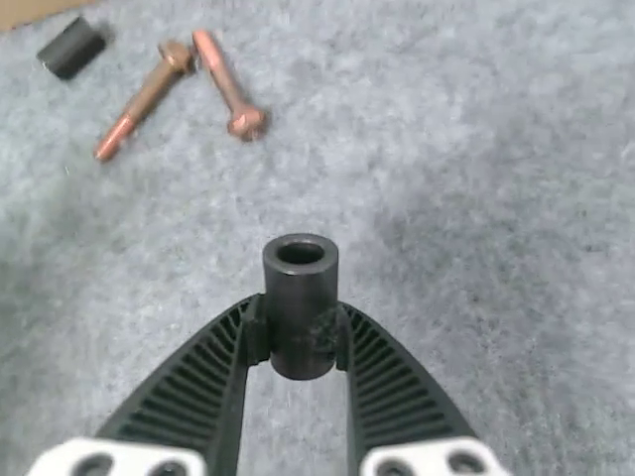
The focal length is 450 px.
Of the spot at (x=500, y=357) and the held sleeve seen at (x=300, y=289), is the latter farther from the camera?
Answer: No.
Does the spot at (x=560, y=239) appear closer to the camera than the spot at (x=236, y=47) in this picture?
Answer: Yes.
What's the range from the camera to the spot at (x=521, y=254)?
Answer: About 21.0 cm.
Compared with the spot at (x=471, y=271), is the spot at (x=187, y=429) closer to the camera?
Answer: Yes.
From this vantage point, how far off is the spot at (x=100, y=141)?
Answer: About 23.9 cm.
